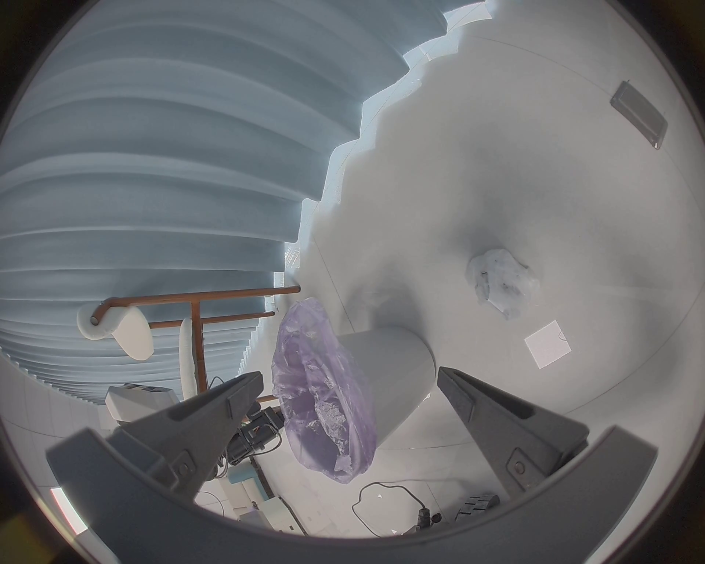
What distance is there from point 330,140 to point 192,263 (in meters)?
0.609

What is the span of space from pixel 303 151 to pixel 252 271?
55.9cm

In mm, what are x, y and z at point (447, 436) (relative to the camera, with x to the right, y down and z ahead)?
(198, 320, 302)

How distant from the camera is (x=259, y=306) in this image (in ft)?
3.212

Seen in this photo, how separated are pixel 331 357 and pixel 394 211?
13.48 inches

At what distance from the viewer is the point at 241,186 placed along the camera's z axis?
0.489m

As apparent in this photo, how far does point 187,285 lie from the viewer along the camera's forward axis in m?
0.624

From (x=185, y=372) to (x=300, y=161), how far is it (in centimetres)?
66.2

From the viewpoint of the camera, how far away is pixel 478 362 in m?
0.277

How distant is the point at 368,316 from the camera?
1.556ft

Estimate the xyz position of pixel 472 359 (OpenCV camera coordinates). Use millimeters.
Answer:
(213, 136, 288)

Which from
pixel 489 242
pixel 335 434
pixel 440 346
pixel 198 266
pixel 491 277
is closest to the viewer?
pixel 335 434

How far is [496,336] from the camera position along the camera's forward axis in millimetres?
257

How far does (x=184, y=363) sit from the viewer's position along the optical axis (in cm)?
37.5

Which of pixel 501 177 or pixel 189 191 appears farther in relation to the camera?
pixel 189 191

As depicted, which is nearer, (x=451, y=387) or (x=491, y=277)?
(x=451, y=387)

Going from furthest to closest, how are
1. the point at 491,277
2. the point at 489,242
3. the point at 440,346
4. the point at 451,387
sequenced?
the point at 440,346, the point at 489,242, the point at 491,277, the point at 451,387

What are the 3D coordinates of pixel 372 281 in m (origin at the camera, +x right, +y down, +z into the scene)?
(0.051, -0.001, 0.462)

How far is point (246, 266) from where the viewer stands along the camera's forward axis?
2.235ft

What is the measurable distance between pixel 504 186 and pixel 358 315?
428 millimetres

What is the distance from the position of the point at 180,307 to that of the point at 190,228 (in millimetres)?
457

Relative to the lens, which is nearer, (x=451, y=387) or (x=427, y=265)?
(x=451, y=387)

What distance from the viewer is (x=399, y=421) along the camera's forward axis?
9.80 inches
